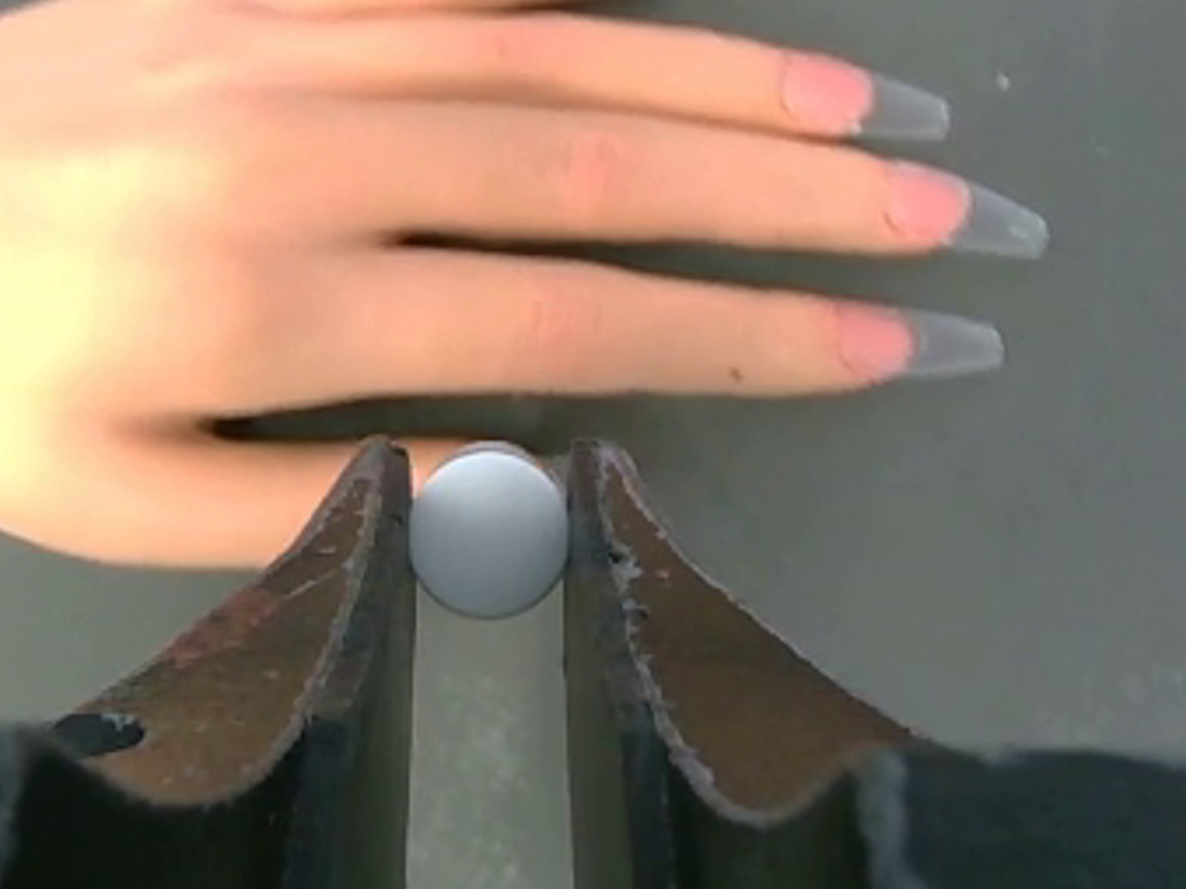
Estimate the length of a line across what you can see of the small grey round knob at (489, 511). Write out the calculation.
Actual span ~ 1.6 cm
Edges: (489, 446), (489, 617)
Span in the image = 617 - 446 = 171 px
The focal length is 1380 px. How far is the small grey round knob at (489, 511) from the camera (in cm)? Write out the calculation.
Depth = focal length * actual span / span in the image = 1380 * 1.6 / 171 = 12.9 cm
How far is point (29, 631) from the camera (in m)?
0.207
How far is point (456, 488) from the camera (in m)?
0.127
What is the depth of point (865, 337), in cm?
18.2
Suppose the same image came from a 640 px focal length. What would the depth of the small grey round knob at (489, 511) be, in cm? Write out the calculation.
Depth = focal length * actual span / span in the image = 640 * 1.6 / 171 = 6.0 cm
